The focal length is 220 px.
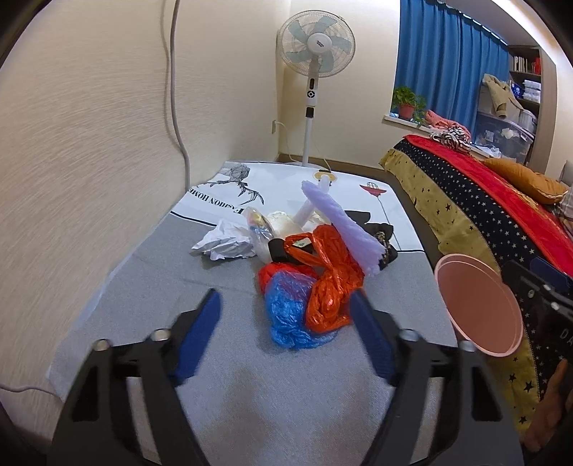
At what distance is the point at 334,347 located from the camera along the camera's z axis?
0.21m

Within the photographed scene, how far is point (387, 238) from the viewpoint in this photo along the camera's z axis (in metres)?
0.29

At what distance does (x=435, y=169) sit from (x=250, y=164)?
2.159 feet

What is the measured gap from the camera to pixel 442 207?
593 millimetres

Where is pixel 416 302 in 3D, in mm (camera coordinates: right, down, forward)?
(180, 96, 259)

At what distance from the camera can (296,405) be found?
0.16 metres

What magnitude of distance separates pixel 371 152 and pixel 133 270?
1645mm

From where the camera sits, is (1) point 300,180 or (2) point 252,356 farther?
(1) point 300,180

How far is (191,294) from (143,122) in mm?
251

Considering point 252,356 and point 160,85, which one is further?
point 160,85

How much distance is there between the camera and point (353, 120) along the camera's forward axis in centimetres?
136.8

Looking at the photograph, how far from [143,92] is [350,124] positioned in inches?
57.55

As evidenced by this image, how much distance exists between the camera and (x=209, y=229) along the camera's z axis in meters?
0.35

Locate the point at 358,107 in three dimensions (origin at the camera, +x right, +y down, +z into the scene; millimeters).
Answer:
(502, -877, 1306)

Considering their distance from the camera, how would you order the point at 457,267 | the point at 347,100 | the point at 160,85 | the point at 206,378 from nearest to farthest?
the point at 206,378 < the point at 160,85 < the point at 457,267 < the point at 347,100

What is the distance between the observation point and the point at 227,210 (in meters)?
0.41

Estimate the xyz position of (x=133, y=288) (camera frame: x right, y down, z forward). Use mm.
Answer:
(-198, 71, 230)

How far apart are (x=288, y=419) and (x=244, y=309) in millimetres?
135

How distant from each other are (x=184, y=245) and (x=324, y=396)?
279 mm

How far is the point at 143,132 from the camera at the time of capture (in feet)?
0.81

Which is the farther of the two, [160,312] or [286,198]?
[286,198]

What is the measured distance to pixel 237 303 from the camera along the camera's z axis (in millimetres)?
250

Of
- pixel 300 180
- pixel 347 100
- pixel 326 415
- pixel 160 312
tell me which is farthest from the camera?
pixel 347 100
